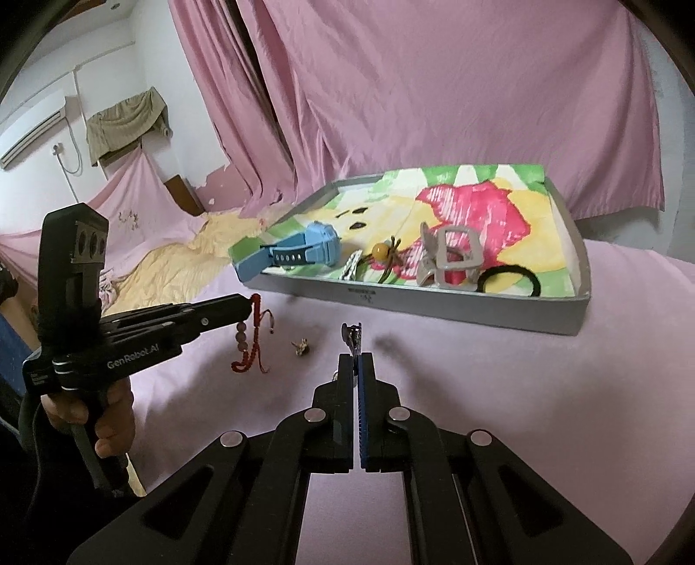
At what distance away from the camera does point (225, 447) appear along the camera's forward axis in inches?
2.39

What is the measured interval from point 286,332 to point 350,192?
285 mm

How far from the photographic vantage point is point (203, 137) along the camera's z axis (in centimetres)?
156.1

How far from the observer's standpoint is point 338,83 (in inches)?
30.42

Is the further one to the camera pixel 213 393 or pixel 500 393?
pixel 213 393

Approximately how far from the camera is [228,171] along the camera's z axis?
5.653ft

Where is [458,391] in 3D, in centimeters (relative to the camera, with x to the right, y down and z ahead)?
(6.6, 6.0, 14.5)

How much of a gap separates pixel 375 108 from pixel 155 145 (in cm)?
220.6

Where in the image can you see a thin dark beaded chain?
(353, 336)

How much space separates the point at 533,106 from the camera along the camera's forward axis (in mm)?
548

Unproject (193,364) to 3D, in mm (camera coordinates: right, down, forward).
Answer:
(-158, 73, 232)

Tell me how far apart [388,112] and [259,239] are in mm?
780

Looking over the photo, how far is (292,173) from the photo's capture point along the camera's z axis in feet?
4.508

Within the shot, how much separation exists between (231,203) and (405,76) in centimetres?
175.7

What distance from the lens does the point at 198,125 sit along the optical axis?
1.487 m

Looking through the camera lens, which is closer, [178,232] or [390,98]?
[390,98]

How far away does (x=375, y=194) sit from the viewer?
1.289 ft

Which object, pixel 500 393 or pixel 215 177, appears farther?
pixel 215 177
